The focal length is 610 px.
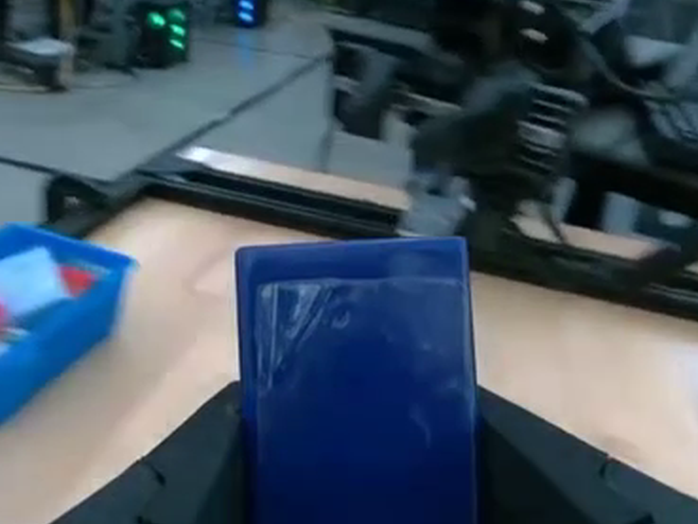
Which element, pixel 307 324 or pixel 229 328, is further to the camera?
pixel 229 328

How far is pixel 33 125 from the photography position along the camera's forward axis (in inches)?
122.91

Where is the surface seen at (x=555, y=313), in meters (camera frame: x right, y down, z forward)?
(0.186, 0.048, 0.576)

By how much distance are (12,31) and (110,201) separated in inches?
148.78

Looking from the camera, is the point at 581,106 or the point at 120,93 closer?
the point at 581,106

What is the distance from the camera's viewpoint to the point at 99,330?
0.427 meters

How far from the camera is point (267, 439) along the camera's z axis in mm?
84

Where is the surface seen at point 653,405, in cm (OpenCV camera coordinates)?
(22.8, 10.9, 47.7)

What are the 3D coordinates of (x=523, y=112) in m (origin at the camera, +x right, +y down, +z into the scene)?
(0.110, -0.095, 0.409)

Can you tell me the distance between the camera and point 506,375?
19.00 inches

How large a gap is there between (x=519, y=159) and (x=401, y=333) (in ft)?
1.203

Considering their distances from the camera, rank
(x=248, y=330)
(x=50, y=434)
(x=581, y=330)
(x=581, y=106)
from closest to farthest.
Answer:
(x=248, y=330)
(x=50, y=434)
(x=581, y=106)
(x=581, y=330)

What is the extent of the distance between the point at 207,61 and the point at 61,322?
4.563 metres

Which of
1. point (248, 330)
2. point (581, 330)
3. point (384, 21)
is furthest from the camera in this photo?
point (384, 21)

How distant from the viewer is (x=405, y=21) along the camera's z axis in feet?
3.450

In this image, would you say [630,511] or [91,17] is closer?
[630,511]

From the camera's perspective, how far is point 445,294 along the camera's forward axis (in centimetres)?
9.0

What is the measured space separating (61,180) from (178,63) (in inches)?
163.83

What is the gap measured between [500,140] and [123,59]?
424.9 cm

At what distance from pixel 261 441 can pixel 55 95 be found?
13.279 feet

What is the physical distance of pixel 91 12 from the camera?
402.5 centimetres

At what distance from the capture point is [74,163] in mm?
2756

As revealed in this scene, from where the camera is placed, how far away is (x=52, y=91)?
3580mm
